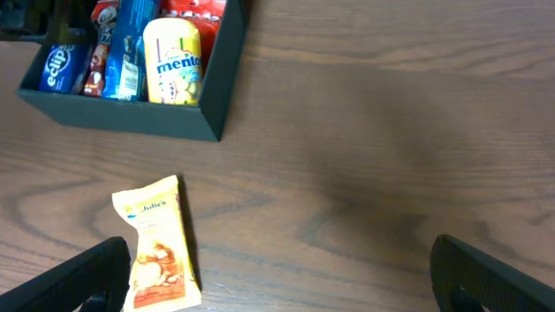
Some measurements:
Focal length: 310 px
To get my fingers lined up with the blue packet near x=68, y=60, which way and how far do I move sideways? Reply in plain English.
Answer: The off-center distance of the blue packet near x=68, y=60 from the gripper centerline is 8.7 in to the left.
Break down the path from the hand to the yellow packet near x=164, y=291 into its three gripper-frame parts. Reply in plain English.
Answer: Seen from the gripper's frame, the fingertips reach the yellow packet near x=164, y=291 by moving 4.0 in to the left, 6.4 in down and 5.0 in forward.
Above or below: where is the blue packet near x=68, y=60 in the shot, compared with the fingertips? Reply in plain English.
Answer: In the shot, the blue packet near x=68, y=60 is above the fingertips.
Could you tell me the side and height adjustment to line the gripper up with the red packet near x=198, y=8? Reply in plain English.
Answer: To line the gripper up with the red packet near x=198, y=8, it should move 3.9 in to the left and 2.7 in up.
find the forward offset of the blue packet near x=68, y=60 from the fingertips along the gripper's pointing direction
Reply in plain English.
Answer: The axial distance from the jaws to the blue packet near x=68, y=60 is 10.4 in.
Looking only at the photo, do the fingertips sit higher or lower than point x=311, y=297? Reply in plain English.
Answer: In the photo, the fingertips appear higher than point x=311, y=297.
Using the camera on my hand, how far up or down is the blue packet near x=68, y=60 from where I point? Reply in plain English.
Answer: In gripper coordinates, the vertical delta from the gripper's pointing axis to the blue packet near x=68, y=60 is 0.7 in up.
